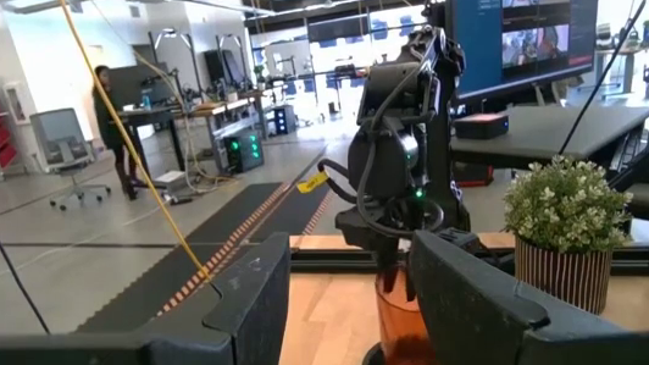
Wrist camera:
distance from camera to the spot at pixel 220,187? A rough figure will do.
About 4.2 m.
At what distance from the camera does the spot at pixel 21,14 appear? A rough figure will do.
About 4.9 m.
camera to the spot at pixel 308,137 distance pls
A rough figure will do.
About 5.7 m.
What distance separates the spot at pixel 333,53 from the camera? A rough figure will do.
About 5.4 m.
